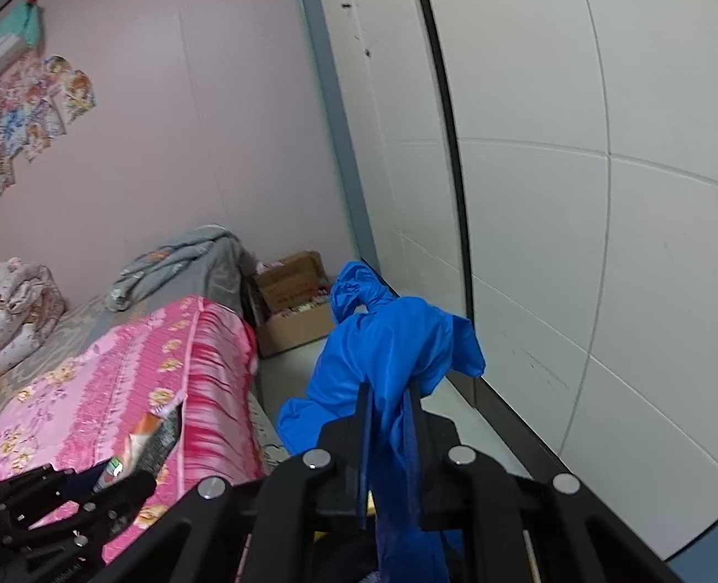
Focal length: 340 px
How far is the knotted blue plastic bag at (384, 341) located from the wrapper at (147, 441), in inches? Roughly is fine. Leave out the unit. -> 6
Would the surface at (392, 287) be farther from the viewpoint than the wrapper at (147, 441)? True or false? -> true
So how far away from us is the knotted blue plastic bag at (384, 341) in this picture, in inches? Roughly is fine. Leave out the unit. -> 5
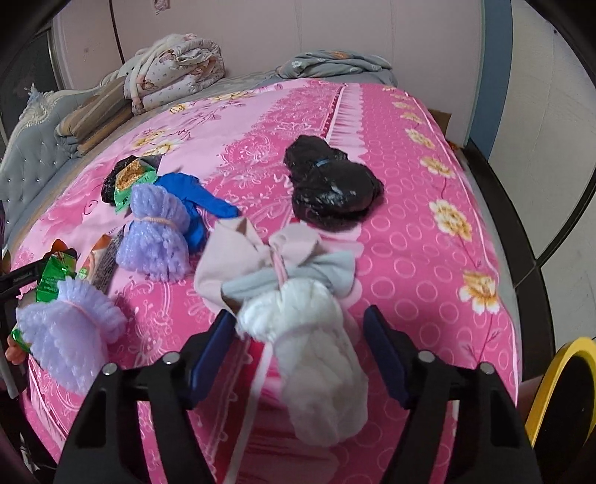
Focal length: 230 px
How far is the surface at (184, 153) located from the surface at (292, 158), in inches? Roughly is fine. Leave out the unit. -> 8
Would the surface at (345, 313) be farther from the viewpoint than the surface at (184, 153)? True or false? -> false
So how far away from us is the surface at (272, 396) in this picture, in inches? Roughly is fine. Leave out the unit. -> 4
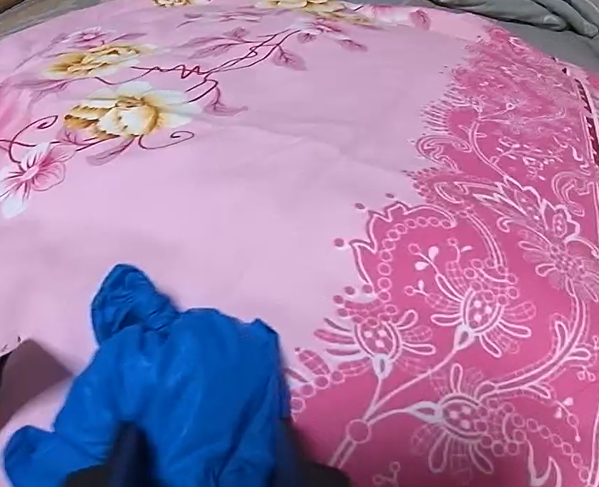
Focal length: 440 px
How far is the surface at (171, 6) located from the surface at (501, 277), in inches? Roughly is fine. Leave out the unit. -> 21
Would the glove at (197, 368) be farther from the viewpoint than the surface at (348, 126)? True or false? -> false
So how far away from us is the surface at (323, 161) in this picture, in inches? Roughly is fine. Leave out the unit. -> 9
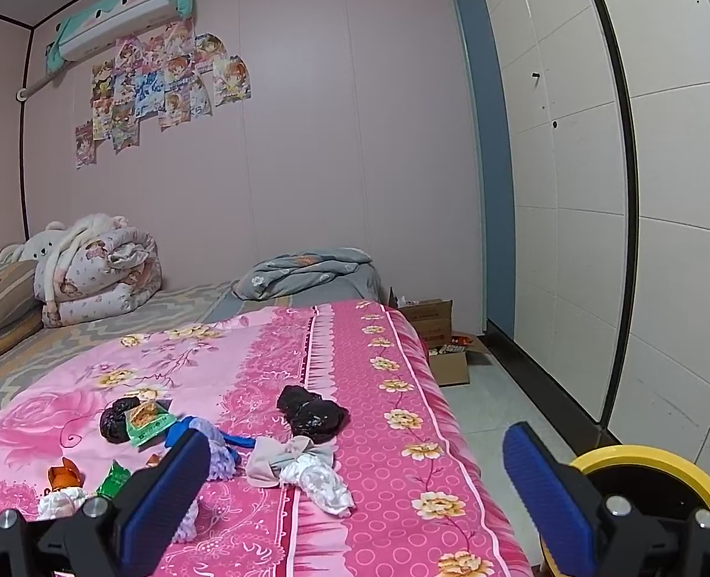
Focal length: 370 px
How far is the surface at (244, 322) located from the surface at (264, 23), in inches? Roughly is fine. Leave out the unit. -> 67
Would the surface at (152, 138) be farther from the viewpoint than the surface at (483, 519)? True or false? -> true
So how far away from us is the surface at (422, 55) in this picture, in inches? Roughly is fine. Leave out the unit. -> 65
